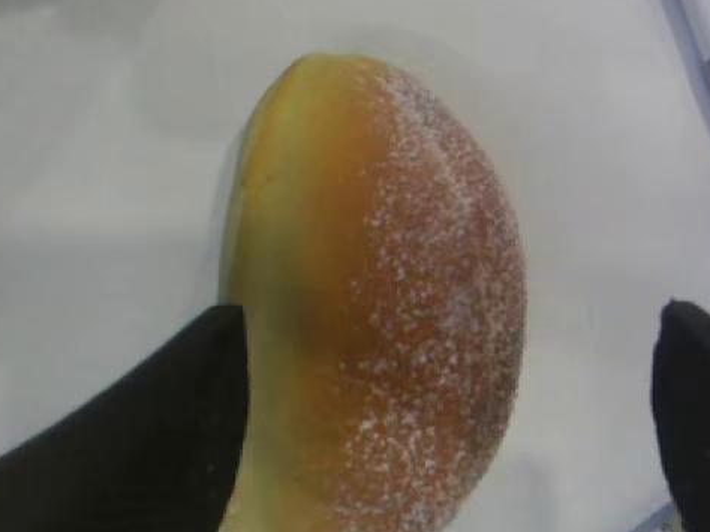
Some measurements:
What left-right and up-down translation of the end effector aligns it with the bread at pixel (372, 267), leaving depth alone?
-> 1.4 centimeters left and 0.8 centimeters up
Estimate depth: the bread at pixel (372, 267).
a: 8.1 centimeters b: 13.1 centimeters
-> b: 13.1 centimeters
